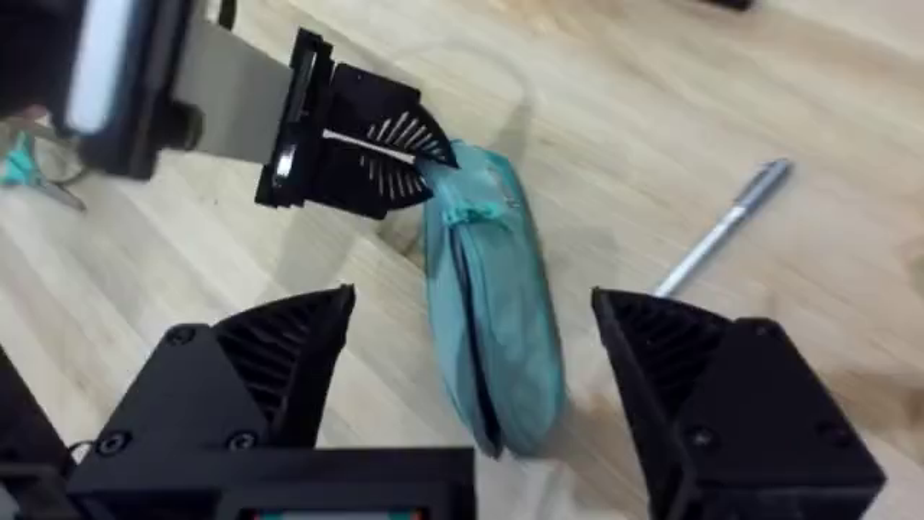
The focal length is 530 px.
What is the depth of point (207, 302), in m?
0.512
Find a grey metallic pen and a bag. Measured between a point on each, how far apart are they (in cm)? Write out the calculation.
Grey metallic pen: pixel (761, 187), depth ~ 36.5 cm
Bag: pixel (488, 301), depth ~ 33.9 cm
Offset across the image ~ 20.4 cm
Depth offset = 36.5 - 33.9 = 2.6 cm
Distance = sqrt(offset across the image**2 + depth offset**2) = sqrt(20.4**2 + 2.6**2) = 20.6 cm
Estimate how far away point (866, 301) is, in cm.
33.7
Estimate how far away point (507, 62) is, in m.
0.463
